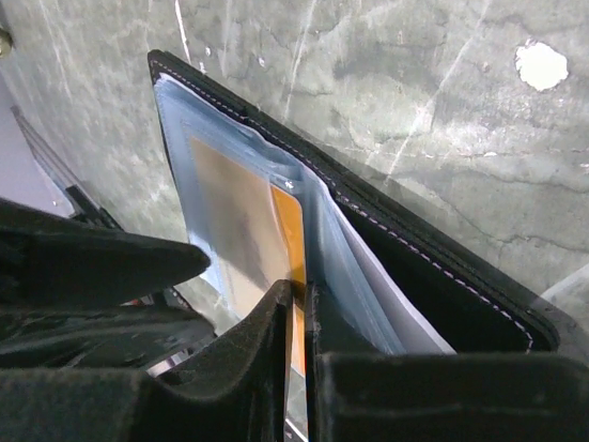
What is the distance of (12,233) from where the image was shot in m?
0.155

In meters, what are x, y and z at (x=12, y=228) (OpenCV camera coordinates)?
(-0.092, 0.003, 0.155)

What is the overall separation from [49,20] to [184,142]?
0.518ft

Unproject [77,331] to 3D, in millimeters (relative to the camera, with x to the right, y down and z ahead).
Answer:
(-65, 33, 143)

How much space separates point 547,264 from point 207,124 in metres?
0.118

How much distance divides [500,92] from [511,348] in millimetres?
52

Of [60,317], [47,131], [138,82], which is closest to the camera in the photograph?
[60,317]

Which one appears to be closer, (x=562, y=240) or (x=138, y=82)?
(x=562, y=240)

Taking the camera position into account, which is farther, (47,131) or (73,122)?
(47,131)

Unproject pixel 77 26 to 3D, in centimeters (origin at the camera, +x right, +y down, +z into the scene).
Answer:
(-10.9, -9.8, 24.1)

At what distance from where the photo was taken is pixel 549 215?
0.253ft

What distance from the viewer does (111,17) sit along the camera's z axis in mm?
198

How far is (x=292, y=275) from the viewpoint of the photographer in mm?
154

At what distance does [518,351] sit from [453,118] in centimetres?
4.9

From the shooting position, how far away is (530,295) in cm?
8.8

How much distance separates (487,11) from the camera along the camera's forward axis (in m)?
0.071

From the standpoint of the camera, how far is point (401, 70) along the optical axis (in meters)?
0.089

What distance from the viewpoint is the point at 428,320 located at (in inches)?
4.34

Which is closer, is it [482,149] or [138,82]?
[482,149]

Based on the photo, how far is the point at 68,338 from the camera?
14.3cm

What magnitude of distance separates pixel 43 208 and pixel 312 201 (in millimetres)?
676

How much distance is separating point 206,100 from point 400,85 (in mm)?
81

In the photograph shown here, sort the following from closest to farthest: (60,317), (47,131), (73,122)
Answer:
1. (60,317)
2. (73,122)
3. (47,131)
